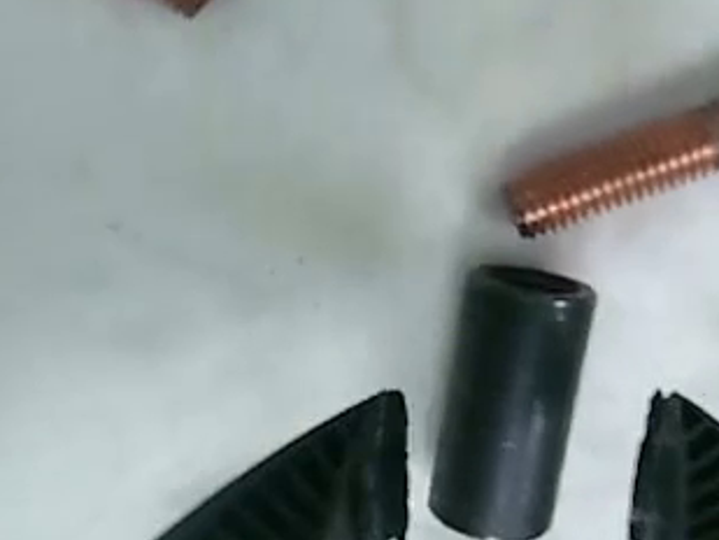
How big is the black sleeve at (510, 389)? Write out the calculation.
Actual size ≈ 3.9 cm
Edges: (480, 539), (535, 268)
Apparent size = √((535 - 480)² + (539 - 268)²) = 277 px
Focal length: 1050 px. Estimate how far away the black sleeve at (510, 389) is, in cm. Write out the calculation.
Distance from the camera = focal length · actual size / apparent size = 1050 · 3.9 / 277 = 14.8 cm
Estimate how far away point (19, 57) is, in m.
0.134
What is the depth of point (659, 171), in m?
0.139
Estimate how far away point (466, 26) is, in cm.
14.1
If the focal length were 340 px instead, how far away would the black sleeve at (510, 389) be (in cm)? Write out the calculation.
Distance from the camera = focal length · actual size / apparent size = 340 · 3.9 / 277 = 4.8 cm
